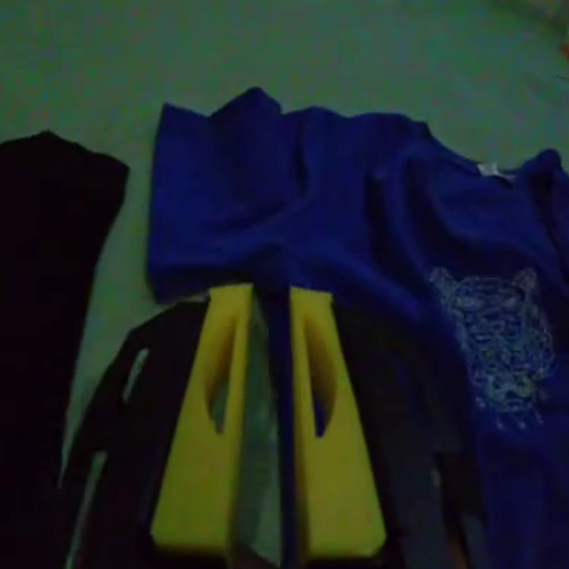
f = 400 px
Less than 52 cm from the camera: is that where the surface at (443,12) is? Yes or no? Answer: No.
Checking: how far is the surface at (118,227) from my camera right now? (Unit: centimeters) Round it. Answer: 39 cm from the camera.
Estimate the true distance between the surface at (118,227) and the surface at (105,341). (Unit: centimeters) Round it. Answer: Approximately 12 cm.
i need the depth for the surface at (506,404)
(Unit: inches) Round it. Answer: It's roughly 15 in from the lens.
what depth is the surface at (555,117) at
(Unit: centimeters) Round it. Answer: Depth: 86 cm.
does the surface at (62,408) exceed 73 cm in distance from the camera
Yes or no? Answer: No.
